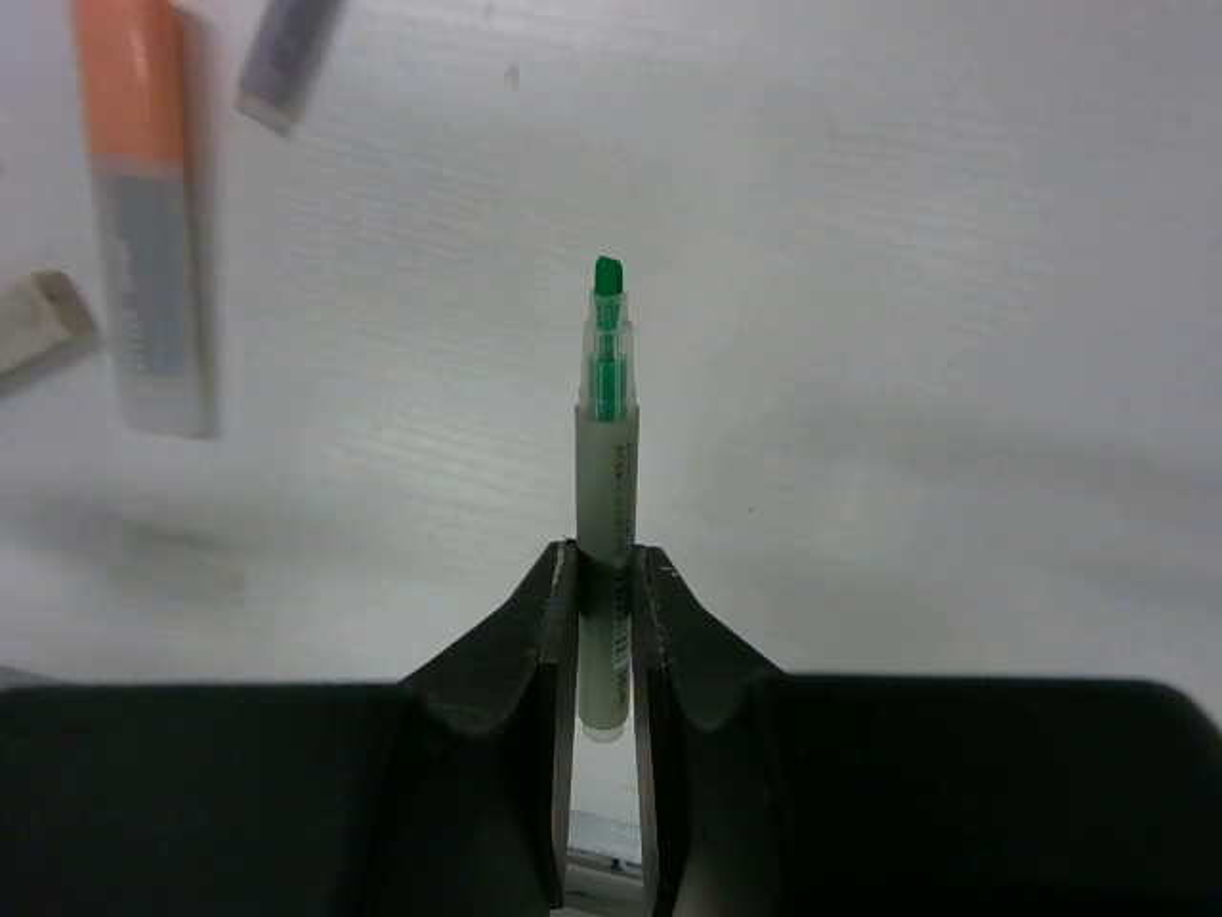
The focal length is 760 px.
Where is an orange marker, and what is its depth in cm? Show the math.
Pixel: (128, 39)
Endpoints: (101, 219), (188, 214)
Span in the image = sqrt((188 - 101)^2 + (219 - 214)^2) = 87 px
Physical span ≈ 2.2 cm
Distance = focal length * physical span / span in the image = 760 * 2.2 / 87 = 19.2 cm
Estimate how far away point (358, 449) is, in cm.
22.5
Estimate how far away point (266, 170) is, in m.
0.204
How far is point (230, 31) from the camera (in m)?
0.195
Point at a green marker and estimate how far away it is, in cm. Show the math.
Pixel: (608, 421)
Endpoints: (577, 499), (634, 499)
Span in the image = 634 - 577 = 57 px
Physical span ≈ 1.0 cm
Distance = focal length * physical span / span in the image = 760 * 1.0 / 57 = 13.3 cm
